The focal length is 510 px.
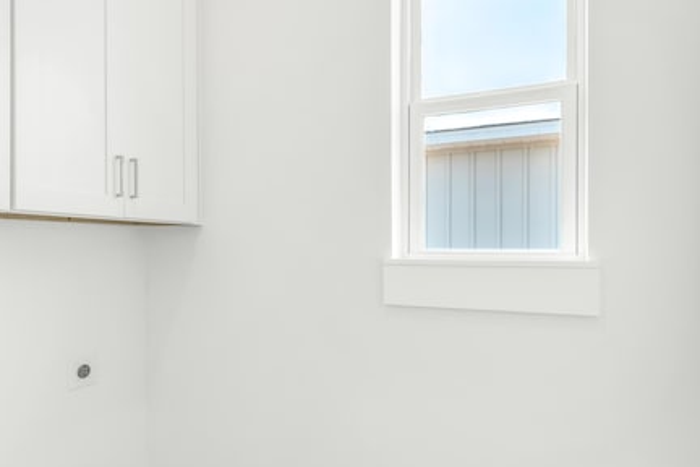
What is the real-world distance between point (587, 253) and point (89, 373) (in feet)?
5.82

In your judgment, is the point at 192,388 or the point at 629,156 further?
the point at 192,388

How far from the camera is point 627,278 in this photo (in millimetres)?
1473

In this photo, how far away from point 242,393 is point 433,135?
1187 mm

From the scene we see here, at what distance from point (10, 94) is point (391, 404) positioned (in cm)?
145

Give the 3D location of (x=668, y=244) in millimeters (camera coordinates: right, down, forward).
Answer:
(842, 32, 1441)

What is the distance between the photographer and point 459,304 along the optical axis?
5.32 feet

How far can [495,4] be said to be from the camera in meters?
1.76

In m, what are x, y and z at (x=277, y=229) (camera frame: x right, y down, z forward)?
(-0.27, -0.01, 1.89)

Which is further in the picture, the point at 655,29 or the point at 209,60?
the point at 209,60

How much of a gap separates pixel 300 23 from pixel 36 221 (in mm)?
1155

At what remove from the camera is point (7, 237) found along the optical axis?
1.60 m

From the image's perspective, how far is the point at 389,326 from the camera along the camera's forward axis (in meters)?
1.73

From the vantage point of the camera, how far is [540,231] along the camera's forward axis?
1660 millimetres

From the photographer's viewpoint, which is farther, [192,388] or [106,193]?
[192,388]

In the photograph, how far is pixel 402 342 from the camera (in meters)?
1.71

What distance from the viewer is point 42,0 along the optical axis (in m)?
1.39

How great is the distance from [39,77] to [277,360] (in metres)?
1.19

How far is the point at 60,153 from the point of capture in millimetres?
1431

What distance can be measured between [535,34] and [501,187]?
0.48 metres

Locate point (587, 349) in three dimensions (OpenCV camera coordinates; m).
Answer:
(0.67, 0.33, 1.51)
